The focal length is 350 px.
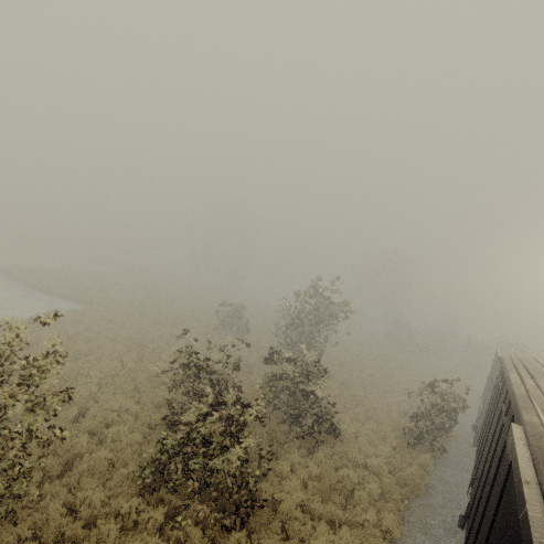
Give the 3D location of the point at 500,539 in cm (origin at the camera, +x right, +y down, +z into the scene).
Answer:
(245, 289, 355)

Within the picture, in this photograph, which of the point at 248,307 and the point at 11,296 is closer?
the point at 11,296

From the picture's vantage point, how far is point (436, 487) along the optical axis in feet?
38.9

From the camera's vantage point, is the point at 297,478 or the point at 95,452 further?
the point at 297,478

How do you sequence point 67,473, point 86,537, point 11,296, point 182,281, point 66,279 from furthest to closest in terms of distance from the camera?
point 182,281
point 66,279
point 11,296
point 67,473
point 86,537

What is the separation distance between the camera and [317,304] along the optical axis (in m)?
22.1

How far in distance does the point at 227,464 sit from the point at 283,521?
2.76 metres

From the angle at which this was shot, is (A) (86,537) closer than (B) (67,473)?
Yes

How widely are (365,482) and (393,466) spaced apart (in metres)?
2.75

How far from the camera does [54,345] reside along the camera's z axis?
19.4 feet

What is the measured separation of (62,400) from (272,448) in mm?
8333

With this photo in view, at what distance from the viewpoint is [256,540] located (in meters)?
7.88

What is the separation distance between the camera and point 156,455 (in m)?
8.83

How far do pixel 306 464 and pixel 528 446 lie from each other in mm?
9870

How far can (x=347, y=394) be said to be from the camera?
67.1 feet

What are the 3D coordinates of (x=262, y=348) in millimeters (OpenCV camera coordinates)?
(-777, 6129, 27165)

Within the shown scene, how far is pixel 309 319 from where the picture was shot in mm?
22208

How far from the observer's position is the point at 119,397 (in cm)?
1313

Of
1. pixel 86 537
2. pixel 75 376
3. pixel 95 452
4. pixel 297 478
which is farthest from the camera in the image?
pixel 75 376
